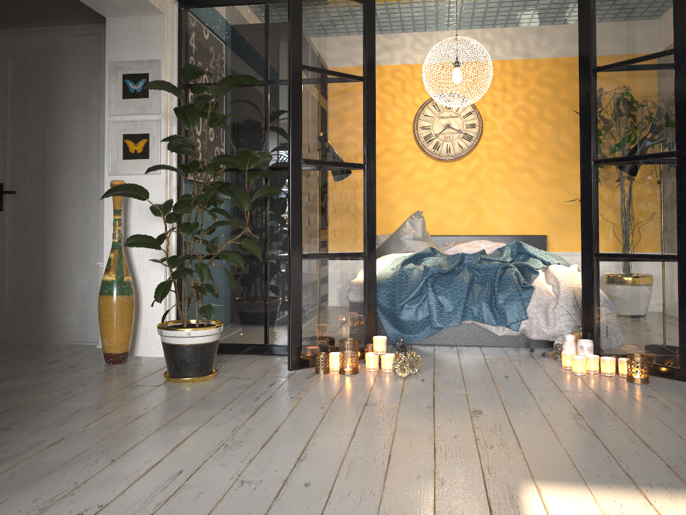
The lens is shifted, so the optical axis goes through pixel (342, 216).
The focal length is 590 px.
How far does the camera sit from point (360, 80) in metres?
3.73

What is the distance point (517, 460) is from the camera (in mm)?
2067

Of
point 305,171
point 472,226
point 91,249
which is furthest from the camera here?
point 472,226

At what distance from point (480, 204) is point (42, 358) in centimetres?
433

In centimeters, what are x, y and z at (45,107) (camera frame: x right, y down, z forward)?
(-221, -81, 440)

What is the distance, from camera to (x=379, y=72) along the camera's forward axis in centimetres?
649

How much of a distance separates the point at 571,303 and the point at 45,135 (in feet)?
12.9

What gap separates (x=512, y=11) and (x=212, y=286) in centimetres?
418

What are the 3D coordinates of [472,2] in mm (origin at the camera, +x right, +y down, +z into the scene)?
(1225, -2026, 5602)

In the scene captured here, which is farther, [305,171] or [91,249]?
[91,249]

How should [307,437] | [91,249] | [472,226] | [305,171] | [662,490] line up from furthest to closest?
[472,226] > [91,249] > [305,171] > [307,437] > [662,490]

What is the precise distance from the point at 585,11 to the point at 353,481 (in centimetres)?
306

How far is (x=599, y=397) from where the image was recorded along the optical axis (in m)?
2.86

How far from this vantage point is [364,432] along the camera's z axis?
2357mm

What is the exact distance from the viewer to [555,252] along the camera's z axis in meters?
6.13

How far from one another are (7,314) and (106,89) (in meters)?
1.87

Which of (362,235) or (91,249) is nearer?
(362,235)

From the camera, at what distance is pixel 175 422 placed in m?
2.50

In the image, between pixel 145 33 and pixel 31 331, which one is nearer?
pixel 145 33

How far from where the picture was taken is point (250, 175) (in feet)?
12.0

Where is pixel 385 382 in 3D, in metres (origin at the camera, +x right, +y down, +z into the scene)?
(0.23, 0.88, 3.15)

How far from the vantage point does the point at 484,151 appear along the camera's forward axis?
6.30m

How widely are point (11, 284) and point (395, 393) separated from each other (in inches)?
123
